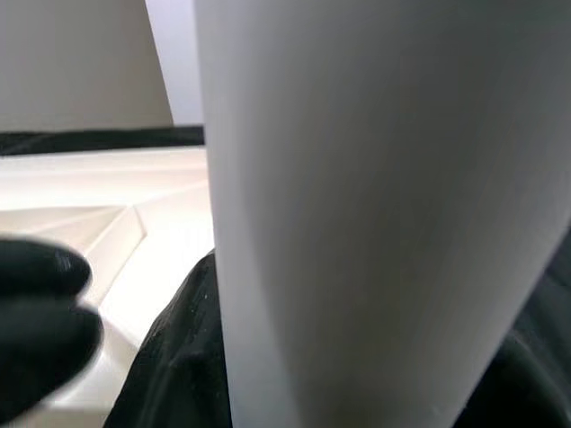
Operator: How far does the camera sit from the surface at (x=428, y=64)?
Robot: Around 4.3 centimetres.
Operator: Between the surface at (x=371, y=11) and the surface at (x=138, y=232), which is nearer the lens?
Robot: The surface at (x=371, y=11), it seems.
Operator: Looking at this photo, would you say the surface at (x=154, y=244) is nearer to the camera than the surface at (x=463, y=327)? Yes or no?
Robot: No.
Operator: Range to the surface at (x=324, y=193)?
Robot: Close to 5.1 centimetres.
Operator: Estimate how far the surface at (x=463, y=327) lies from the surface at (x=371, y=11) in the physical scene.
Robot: Around 5.0 centimetres.
